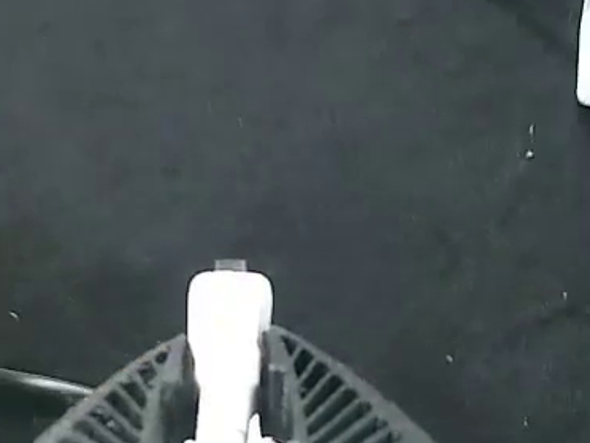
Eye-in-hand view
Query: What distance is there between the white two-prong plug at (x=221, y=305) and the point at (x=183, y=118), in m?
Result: 0.110 metres
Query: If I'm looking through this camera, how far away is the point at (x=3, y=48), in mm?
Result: 247 millimetres
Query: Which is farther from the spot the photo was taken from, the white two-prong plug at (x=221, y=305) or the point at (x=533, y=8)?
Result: the point at (x=533, y=8)
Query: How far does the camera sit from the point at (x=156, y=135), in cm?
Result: 22.9 centimetres
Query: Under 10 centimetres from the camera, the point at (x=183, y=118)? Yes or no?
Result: no
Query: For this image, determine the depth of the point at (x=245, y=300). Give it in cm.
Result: 13.5 centimetres
